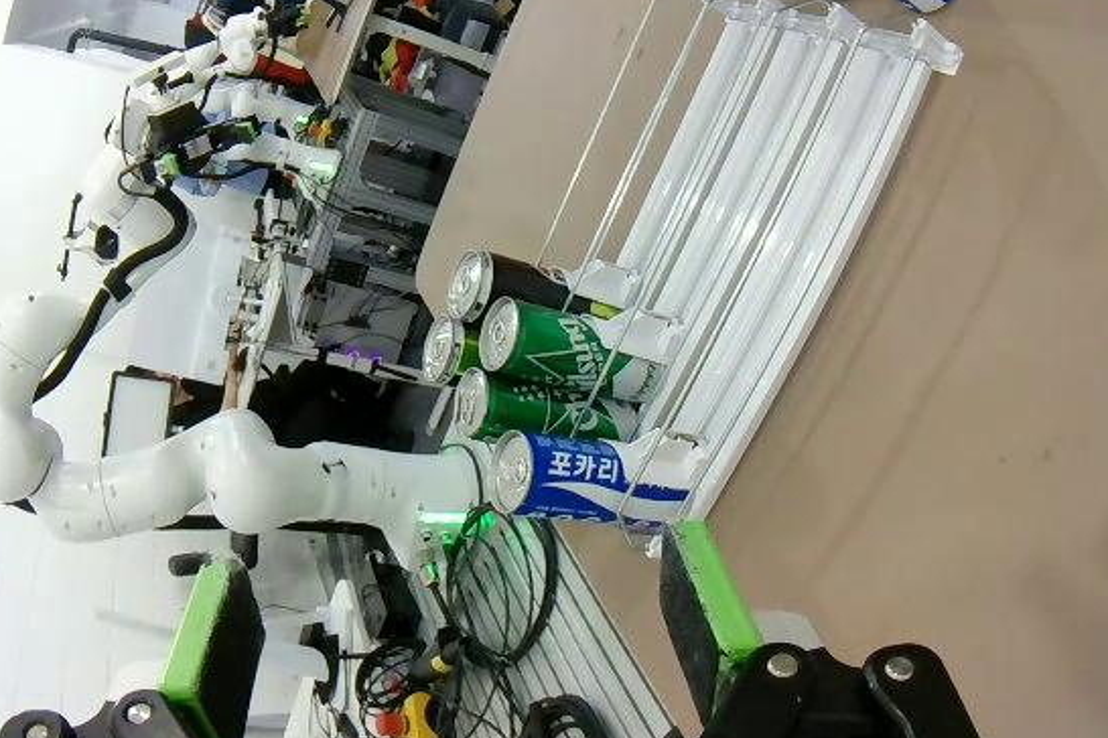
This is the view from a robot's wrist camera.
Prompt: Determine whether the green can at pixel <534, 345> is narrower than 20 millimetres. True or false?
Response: False.

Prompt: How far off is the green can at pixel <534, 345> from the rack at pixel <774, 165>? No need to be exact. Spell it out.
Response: Two hundred ten millimetres.

